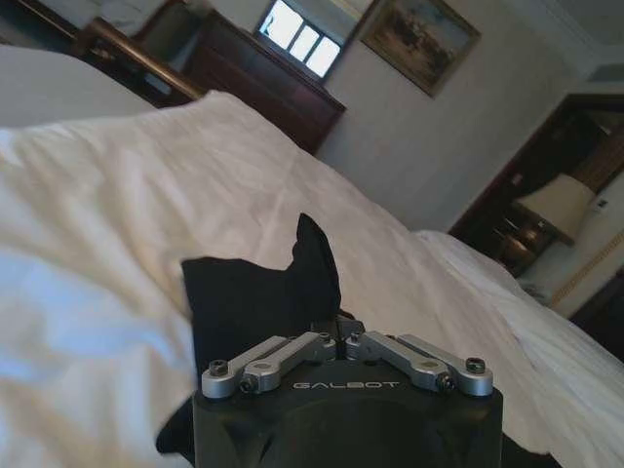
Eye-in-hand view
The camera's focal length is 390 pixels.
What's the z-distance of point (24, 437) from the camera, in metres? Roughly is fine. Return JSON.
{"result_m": 0.2}
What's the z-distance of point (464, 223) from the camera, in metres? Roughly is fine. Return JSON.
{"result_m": 3.6}
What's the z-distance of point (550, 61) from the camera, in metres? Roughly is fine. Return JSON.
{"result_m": 3.3}
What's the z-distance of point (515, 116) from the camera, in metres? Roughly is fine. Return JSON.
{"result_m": 3.4}
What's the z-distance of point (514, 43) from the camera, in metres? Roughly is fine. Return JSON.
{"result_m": 3.2}
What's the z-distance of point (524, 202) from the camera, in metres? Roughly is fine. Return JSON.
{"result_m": 2.4}
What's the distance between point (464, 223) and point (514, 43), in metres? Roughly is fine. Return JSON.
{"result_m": 1.6}
